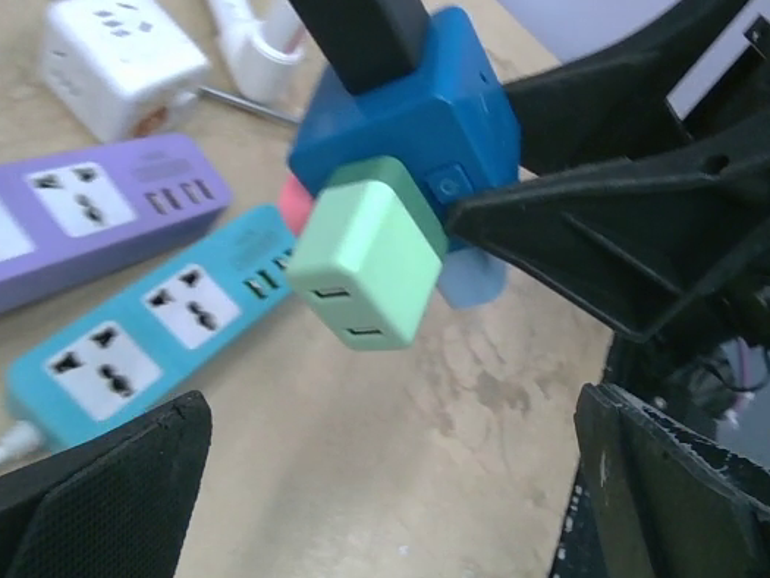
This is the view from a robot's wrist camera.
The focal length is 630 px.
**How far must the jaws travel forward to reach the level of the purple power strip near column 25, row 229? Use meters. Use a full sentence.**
To be level with the purple power strip near column 25, row 229, the gripper must still advance 0.106 meters.

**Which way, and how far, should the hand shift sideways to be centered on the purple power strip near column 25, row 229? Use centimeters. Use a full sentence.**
Relative to the jaws, the side-to-side position of the purple power strip near column 25, row 229 is 15.7 centimeters left.

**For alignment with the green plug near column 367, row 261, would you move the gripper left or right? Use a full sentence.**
Measured against the claw, the green plug near column 367, row 261 lies left.

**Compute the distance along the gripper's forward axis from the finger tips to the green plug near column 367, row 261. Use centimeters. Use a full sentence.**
The fingertips would come level with the green plug near column 367, row 261 after a forward move of 3.8 centimeters.

